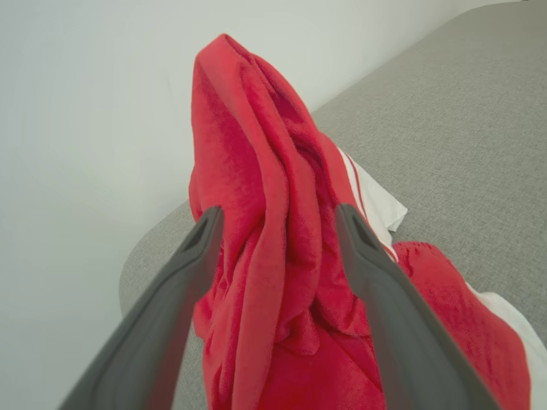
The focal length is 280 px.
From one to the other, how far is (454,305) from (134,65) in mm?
398

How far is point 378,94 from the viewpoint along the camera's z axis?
16.20 inches

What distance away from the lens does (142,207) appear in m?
0.442

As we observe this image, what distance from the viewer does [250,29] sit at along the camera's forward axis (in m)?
0.408

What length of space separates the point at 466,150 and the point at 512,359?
0.216 metres

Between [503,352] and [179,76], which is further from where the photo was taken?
[179,76]

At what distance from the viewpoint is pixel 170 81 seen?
0.378 meters

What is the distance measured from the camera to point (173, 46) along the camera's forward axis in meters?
0.359

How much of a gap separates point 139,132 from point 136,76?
0.073m

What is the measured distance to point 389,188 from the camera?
0.282 metres

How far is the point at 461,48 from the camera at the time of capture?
43.7 centimetres

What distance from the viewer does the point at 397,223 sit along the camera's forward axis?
9.73 inches

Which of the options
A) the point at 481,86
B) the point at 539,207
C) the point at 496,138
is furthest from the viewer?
the point at 481,86

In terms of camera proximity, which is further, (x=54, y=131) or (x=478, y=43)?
(x=478, y=43)

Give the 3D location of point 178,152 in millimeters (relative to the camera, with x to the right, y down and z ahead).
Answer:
(-148, -81, 434)

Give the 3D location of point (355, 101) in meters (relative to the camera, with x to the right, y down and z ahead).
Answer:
(0.120, -0.153, 0.419)

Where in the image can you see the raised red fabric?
(264,171)

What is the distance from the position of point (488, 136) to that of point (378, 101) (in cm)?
14.6
